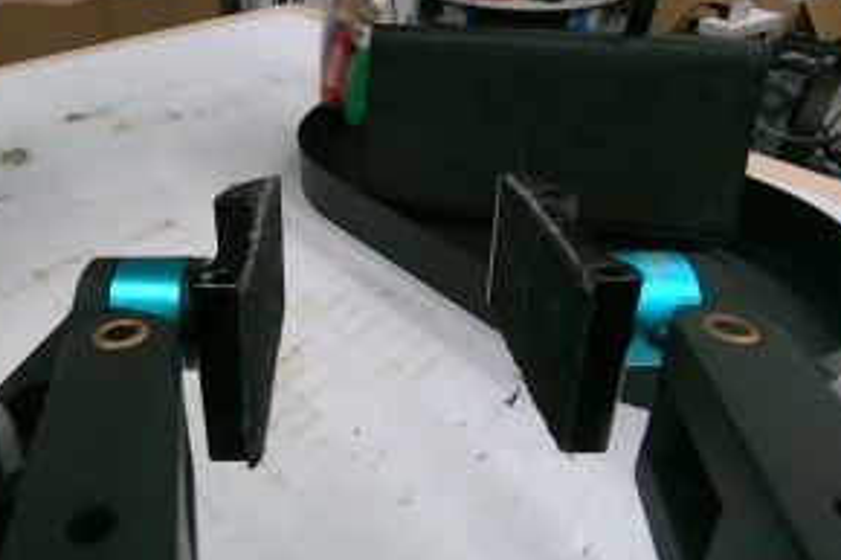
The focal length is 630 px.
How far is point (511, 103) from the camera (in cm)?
31.2
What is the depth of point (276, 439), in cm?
22.4
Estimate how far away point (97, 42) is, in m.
1.845
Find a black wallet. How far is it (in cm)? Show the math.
Location: (607, 114)
Opposite edges: (370, 111), (748, 143)
Size in the image = √((748 - 370)² + (143 - 111)²) = 379 px
Actual size ≈ 18.0 cm
Depth = focal length × actual size / size in the image = 630 × 18.0 / 379 = 29.9 cm
